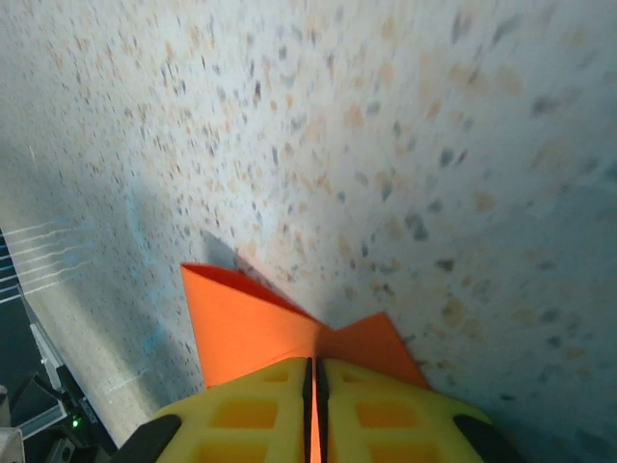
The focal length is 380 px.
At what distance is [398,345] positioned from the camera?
74mm

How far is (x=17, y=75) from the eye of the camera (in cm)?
21.5

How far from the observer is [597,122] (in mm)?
43

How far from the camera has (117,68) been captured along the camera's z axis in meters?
0.124

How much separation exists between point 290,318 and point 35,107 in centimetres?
21.2

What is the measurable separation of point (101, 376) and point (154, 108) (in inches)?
11.71

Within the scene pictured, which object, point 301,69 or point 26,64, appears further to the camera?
point 26,64

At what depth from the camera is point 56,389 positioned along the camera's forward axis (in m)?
0.485

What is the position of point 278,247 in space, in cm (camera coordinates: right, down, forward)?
(-0.8, 0.3, 9.2)

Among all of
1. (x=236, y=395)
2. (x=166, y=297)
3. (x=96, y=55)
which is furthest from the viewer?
(x=166, y=297)

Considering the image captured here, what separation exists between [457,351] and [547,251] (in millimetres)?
24

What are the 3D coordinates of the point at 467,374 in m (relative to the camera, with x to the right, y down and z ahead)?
(0.028, 0.024, 0.066)

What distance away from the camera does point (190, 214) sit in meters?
0.119

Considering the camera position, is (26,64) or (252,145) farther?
(26,64)

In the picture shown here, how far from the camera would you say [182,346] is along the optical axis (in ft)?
0.526

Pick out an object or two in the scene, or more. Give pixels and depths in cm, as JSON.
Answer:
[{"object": "paper", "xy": [246, 328], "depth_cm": 10.6}]

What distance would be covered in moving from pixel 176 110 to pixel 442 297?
0.086m

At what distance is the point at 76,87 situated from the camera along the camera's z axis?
15.6cm
